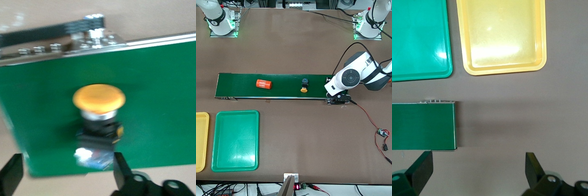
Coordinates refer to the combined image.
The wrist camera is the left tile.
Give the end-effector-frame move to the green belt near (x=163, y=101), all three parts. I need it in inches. right: 3.6 inches, then up: 2.2 inches, then forward: 0.1 inches
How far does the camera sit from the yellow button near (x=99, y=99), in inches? 5.8 inches
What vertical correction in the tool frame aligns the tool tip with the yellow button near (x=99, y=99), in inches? up: 2.3 inches
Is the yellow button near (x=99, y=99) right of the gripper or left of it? right
